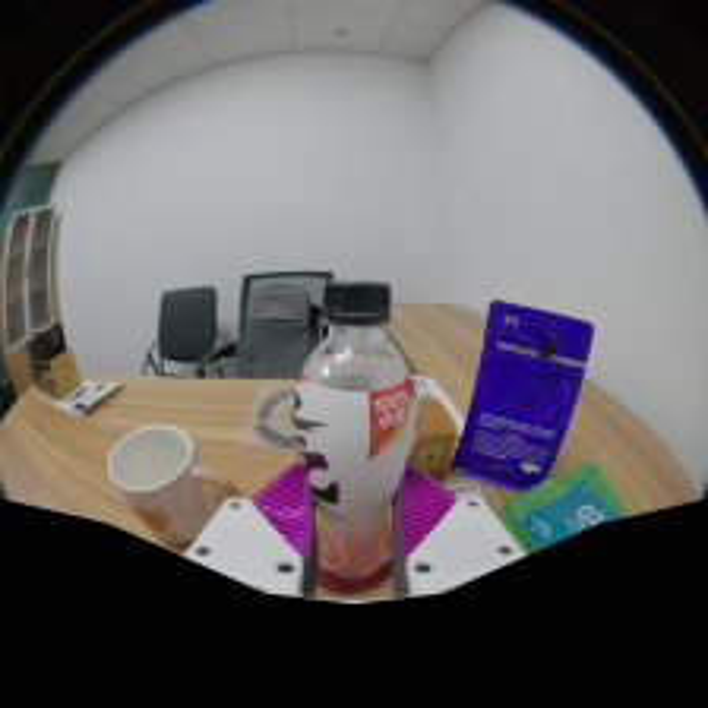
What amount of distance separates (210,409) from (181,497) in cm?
26.4

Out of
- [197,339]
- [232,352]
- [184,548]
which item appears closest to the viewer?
[184,548]

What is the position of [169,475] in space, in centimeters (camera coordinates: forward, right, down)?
(20.8, -18.5, 12.3)

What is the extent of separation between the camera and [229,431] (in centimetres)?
34.9

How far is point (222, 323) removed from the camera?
1557mm

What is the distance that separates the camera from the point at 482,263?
106.7 cm

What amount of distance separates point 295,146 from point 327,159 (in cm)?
21.1

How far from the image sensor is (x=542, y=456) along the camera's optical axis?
0.749 feet

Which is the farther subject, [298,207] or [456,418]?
[298,207]

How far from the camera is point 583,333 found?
0.20m

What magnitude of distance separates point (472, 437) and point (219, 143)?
1897mm

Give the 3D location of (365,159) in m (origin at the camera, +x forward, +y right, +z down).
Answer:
(1.307, 0.060, -1.114)

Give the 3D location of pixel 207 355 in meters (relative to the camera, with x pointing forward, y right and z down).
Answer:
(0.988, -0.585, 0.010)

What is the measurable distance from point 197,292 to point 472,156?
4.974 feet

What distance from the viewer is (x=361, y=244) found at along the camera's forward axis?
1484 millimetres

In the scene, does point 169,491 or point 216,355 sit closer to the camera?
point 169,491

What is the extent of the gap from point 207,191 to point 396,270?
1261 mm

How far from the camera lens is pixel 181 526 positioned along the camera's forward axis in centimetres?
15.6

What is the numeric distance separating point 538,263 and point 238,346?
3.787ft

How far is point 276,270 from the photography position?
4.879ft

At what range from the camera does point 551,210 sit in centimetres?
59.0

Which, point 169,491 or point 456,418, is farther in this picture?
point 456,418

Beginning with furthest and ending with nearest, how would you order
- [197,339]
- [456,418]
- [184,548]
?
1. [197,339]
2. [456,418]
3. [184,548]
